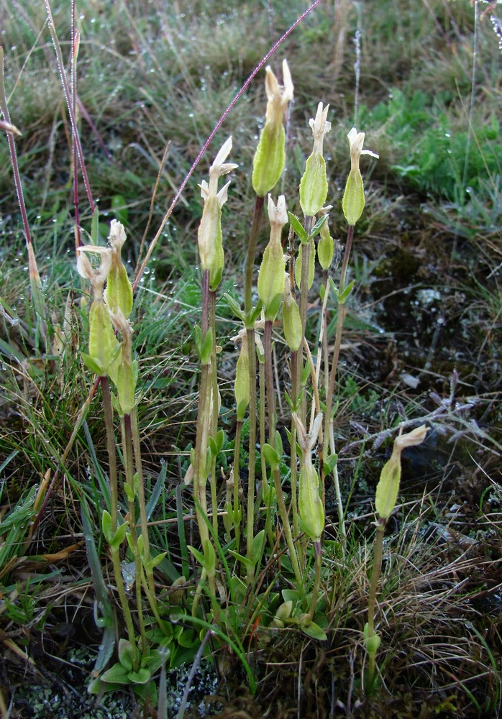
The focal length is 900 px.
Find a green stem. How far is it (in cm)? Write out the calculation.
Location: (115, 506)
Edge pixels: (104, 377), (137, 668)
Size in the image = sqrt((137 - 104)^2 + (668 - 377)^2) = 293 px
Actual size: about 7.3 cm
Depth = focal length * actual size / size in the image = 900 * 7.3 / 293 = 22.4 cm
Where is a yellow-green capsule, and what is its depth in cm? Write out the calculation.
Location: (272, 134)
Edge pixels: (263, 195), (283, 60)
Size in the image = sqrt((283 - 263)^2 + (195 - 60)^2) = 136 px
Actual size: about 3.1 cm
Depth = focal length * actual size / size in the image = 900 * 3.1 / 136 = 20.5 cm
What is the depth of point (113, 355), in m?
0.212
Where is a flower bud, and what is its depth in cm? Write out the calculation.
Location: (213, 216)
Edge pixels: (211, 288), (229, 137)
Size in the image = sqrt((229 - 211)^2 + (288 - 137)^2) = 152 px
Actual size: about 3.7 cm
Depth = focal length * actual size / size in the image = 900 * 3.7 / 152 = 21.9 cm
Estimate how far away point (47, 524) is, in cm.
28.2
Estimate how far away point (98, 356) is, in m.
0.211
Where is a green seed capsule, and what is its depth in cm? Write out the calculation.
Location: (101, 337)
Edge pixels: (98, 299), (104, 376)
Size in the image = sqrt((104 - 98)^2 + (376 - 299)^2) = 77 px
Actual size: about 1.8 cm
Depth = focal length * actual size / size in the image = 900 * 1.8 / 77 = 21.0 cm
